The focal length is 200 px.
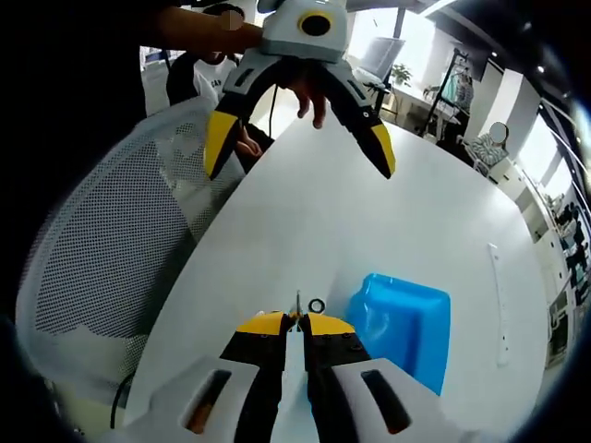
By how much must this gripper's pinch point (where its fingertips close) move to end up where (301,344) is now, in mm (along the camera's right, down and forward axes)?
(1, 65, 55)

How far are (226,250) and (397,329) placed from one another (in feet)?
0.79

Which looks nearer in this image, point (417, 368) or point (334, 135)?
point (417, 368)

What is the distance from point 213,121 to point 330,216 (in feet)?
0.71

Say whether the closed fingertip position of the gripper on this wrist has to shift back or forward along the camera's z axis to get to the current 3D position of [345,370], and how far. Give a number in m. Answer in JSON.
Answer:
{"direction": "back", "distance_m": 0.074}

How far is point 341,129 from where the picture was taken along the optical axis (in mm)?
483

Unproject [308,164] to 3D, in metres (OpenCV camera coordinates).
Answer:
(0.023, -0.117, 0.361)

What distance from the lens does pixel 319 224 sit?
279mm

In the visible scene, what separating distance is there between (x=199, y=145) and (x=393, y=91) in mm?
2144

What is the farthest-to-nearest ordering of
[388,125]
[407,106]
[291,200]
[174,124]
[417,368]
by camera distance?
[407,106] > [388,125] > [291,200] > [174,124] > [417,368]

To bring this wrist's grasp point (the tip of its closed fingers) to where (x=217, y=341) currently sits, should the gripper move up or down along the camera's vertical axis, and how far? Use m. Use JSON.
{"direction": "down", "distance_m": 0.063}

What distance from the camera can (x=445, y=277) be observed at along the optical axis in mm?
245

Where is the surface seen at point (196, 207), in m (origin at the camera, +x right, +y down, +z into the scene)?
(-0.150, -0.027, 0.262)

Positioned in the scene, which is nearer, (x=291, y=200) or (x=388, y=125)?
(x=291, y=200)

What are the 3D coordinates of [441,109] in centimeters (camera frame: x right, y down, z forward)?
(152.1, -122.2, 134.6)

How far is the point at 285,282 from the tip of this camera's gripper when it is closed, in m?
0.10

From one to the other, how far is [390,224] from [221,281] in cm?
26.6

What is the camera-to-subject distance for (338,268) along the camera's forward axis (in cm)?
24.1

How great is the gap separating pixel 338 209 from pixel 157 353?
0.33 metres

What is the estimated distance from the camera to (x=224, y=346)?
0.551ft

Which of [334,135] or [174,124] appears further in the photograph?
[334,135]

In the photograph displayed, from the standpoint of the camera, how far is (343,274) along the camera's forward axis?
236 mm

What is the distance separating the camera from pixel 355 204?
313mm

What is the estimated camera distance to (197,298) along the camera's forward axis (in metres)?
0.20

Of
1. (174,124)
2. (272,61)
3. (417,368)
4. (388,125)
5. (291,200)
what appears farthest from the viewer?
(388,125)

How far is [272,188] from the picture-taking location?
31.2cm

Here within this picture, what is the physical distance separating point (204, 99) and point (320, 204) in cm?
24.8
